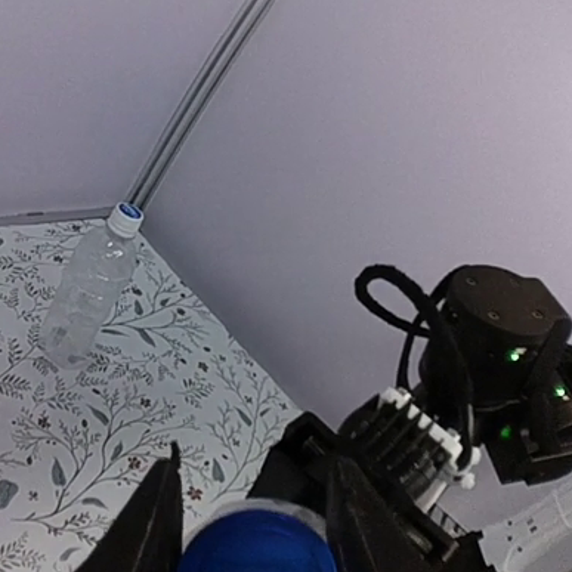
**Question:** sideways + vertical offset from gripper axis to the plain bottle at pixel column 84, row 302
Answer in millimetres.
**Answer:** left 177 mm, down 202 mm

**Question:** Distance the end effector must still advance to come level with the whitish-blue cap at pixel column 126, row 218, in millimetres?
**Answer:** approximately 364 mm

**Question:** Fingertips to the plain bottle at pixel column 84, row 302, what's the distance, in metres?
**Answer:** approximately 0.447 m

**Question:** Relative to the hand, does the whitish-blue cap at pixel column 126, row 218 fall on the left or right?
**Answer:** left

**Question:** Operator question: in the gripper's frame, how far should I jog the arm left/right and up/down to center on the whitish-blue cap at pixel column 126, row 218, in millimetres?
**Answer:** left 122 mm, down 109 mm

